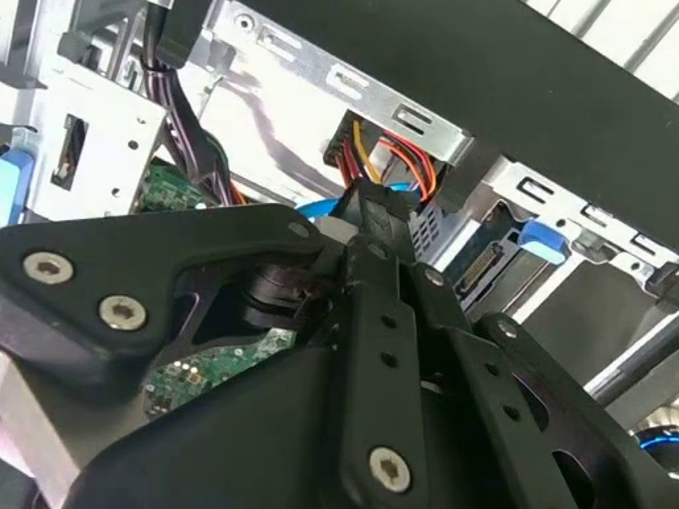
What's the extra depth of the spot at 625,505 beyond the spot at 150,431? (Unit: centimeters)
Approx. 2.5 centimeters.
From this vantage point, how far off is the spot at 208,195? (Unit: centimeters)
Approx. 28.1 centimeters.
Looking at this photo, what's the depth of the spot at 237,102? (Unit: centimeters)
Approx. 32.7 centimeters.
